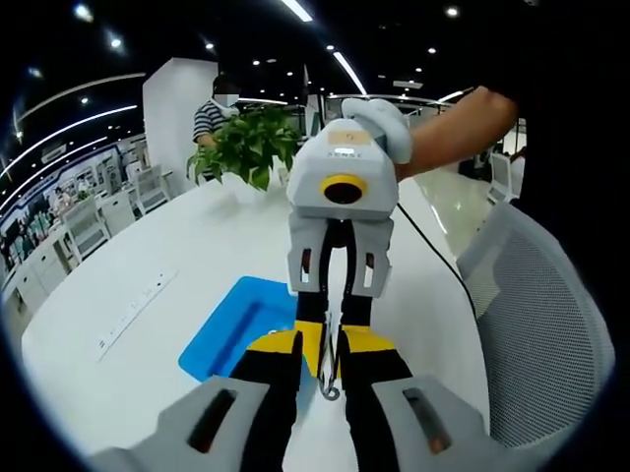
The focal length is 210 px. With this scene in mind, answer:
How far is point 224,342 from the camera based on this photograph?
9.25 inches

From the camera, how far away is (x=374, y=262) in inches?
5.99

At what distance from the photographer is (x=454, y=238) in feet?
6.17

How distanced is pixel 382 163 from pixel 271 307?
0.27m

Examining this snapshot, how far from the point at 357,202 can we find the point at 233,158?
554mm

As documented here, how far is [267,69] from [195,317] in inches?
194.31

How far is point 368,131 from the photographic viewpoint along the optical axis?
116 mm

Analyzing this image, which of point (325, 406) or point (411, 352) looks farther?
point (411, 352)

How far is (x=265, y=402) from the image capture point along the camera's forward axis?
4.7cm

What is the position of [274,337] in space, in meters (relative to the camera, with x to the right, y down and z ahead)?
(-0.022, 0.049, 0.090)

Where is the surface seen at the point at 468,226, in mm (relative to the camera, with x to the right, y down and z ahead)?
(1813, -126, 2060)

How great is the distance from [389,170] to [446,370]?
24.7cm

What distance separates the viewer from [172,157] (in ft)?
7.59

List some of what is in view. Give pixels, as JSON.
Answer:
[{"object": "grey mesh-backed chair", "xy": [536, 324]}]

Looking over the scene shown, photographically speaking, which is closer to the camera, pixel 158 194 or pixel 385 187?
pixel 385 187

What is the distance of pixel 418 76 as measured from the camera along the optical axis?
351.4 cm

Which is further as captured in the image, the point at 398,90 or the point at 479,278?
the point at 398,90

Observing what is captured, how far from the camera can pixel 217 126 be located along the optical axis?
1.21 m
